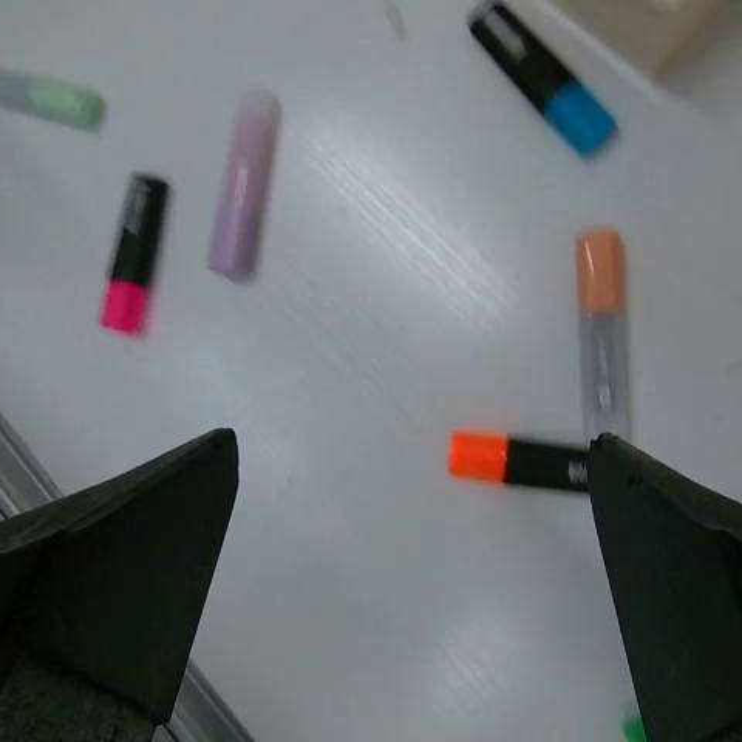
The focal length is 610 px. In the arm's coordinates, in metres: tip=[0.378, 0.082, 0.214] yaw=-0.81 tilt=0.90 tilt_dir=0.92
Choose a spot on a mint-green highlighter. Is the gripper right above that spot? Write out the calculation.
Mint-green highlighter: at (68, 104)
Where the gripper would land: (499, 404)
Offset right in the image ~ -0.296 m
Offset up in the image ~ 0.203 m
Image right, in the arm's axes = (cos(yaw), sin(yaw)) = (cos(-0.81), sin(-0.81)) = (0.689, -0.724)
Image up, in the arm's axes = (-sin(yaw), cos(yaw)) = (0.724, 0.689)
Move = offset right * image right + offset up * image up = -0.296 * (0.689, -0.724) + 0.203 * (0.724, 0.689) = (-0.057, 0.354) m
New position = tip + move = (0.378, 0.082) + (-0.057, 0.354) = (0.321, 0.436) m
Distance to move = sqrt((-0.057)**2 + 0.354**2) = 0.359 m
Lined up (within 0.02 m)? 0.359 >= 0.02, so no
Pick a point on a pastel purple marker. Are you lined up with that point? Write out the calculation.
Pastel purple marker: at (257, 116)
Where the gripper would land: (499, 404)
Offset right in the image ~ -0.156 m
Offset up in the image ~ 0.183 m
Image right, in the arm's axes = (cos(yaw), sin(yaw)) = (cos(-0.81), sin(-0.81)) = (0.689, -0.724)
Image up, in the arm's axes = (-sin(yaw), cos(yaw)) = (0.724, 0.689)
Move = offset right * image right + offset up * image up = -0.156 * (0.689, -0.724) + 0.183 * (0.724, 0.689) = (0.025, 0.239) m
New position = tip + move = (0.378, 0.082) + (0.025, 0.239) = (0.403, 0.321) m
Distance to move = sqrt(0.025**2 + 0.239**2) = 0.240 m
Lined up (within 0.02 m)? 0.240 >= 0.02, so no
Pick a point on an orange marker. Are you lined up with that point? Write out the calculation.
Orange marker: at (600, 248)
Where the gripper would land: (499, 404)
Offset right in the image ~ 0.056 m
Offset up in the image ~ 0.085 m
Image right, in the arm's axes = (cos(yaw), sin(yaw)) = (cos(-0.81), sin(-0.81)) = (0.689, -0.724)
Image up, in the arm's axes = (-sin(yaw), cos(yaw)) = (0.724, 0.689)
Move = offset right * image right + offset up * image up = 0.056 * (0.689, -0.724) + 0.085 * (0.724, 0.689) = (0.100, 0.018) m
New position = tip + move = (0.378, 0.082) + (0.100, 0.018) = (0.478, 0.100) m
Distance to move = sqrt(0.100**2 + 0.018**2) = 0.102 m
Lined up (within 0.02 m)? 0.102 >= 0.02, so no
